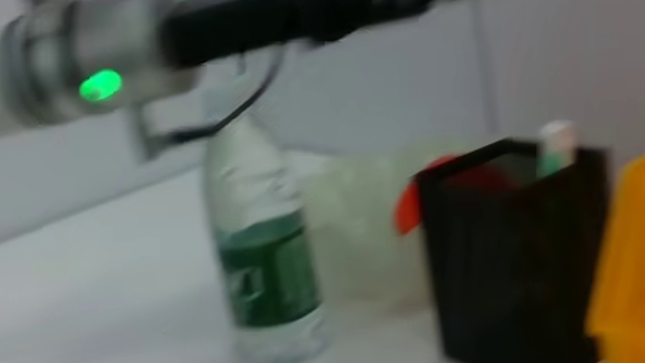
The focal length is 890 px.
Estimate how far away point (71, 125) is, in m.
1.005
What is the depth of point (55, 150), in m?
1.000
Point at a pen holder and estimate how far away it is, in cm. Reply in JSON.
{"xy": [513, 235], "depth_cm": 44.2}
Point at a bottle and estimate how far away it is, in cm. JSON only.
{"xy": [251, 191], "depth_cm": 53.2}
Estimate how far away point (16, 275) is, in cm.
86.0
